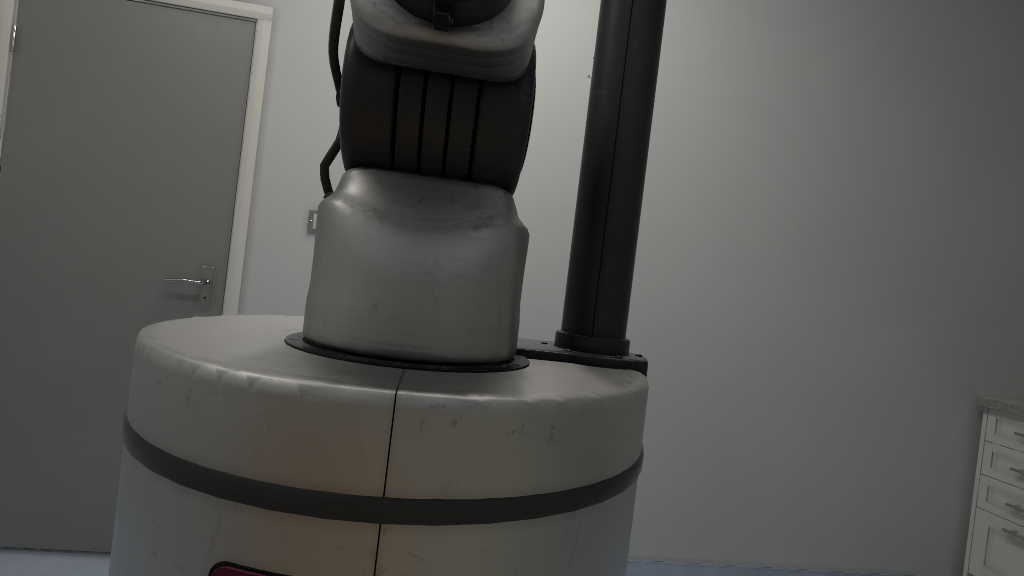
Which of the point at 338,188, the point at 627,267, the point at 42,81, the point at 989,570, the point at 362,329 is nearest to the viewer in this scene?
the point at 362,329

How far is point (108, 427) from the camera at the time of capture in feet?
6.580

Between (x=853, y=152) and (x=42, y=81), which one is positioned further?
(x=853, y=152)

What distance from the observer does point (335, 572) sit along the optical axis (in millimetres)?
240

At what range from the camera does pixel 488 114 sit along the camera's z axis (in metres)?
0.327

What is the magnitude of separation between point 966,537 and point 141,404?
3.287 metres

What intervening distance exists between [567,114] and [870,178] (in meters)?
1.342

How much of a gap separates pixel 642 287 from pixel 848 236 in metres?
0.937

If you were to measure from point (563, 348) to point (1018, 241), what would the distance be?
3.028 meters

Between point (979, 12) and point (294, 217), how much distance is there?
3.023 metres

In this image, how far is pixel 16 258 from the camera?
6.412 ft

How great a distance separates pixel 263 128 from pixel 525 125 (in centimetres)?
201.1

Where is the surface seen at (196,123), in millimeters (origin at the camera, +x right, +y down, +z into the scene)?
(-1148, -598, 2022)

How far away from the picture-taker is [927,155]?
7.899 ft

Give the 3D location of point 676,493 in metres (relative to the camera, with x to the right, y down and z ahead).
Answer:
(0.678, 0.848, 2.292)

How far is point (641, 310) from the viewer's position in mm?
2255

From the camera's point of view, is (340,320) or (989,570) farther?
(989,570)

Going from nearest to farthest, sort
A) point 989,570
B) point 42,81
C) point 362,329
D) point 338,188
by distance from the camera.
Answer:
point 362,329, point 338,188, point 42,81, point 989,570

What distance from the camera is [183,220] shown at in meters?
2.023

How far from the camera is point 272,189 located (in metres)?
2.059

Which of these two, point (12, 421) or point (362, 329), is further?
point (12, 421)

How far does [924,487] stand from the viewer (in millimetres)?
2441

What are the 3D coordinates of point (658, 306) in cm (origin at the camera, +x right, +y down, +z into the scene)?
(59.7, 7.5, 226.4)
